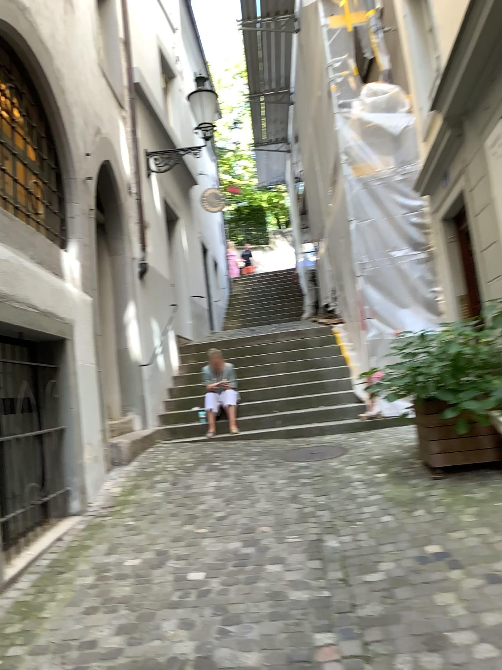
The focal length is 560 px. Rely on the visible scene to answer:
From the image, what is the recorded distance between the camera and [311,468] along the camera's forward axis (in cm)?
491

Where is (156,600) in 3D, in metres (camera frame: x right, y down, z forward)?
(-0.47, 1.32, 2.79)

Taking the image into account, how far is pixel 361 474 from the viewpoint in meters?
4.49

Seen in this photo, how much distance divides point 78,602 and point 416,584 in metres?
1.68

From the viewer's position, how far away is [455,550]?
112 inches

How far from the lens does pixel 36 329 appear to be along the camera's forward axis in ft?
13.4

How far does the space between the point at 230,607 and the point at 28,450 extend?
7.13ft

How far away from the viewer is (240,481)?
480cm

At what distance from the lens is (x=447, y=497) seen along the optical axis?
3599 mm

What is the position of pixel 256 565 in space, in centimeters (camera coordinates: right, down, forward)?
(3, 126, 306)

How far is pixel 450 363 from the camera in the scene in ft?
13.2

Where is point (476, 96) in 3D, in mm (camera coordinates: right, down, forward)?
(1684, -1780, 4166)

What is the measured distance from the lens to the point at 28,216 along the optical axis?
14.1 feet

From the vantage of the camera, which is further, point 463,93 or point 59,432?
point 59,432

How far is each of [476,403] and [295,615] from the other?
2163 millimetres

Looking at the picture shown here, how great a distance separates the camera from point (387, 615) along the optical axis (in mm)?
2388

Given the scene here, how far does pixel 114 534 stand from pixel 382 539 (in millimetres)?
1829

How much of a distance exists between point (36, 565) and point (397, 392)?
8.72 feet

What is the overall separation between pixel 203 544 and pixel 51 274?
249 centimetres
